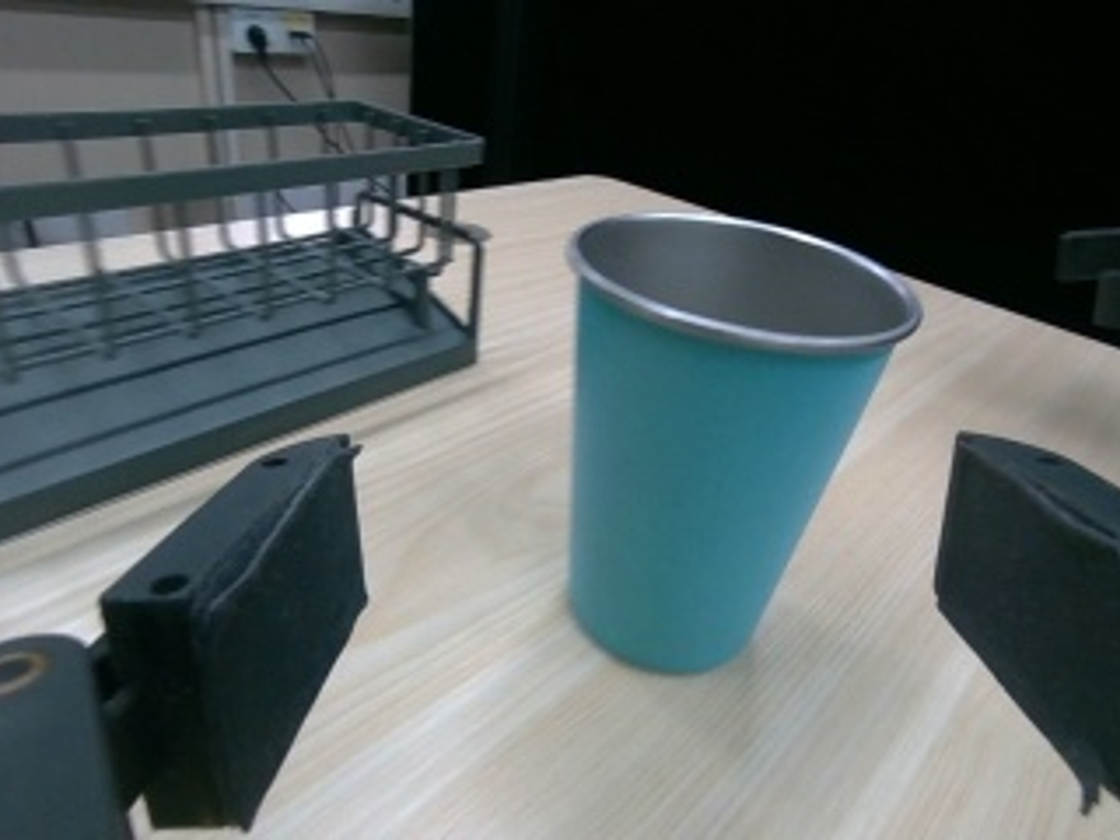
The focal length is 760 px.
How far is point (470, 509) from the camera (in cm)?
26.9
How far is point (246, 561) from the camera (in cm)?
7.1
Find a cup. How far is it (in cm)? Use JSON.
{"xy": [715, 442], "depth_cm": 16.9}
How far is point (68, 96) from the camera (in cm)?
144.3
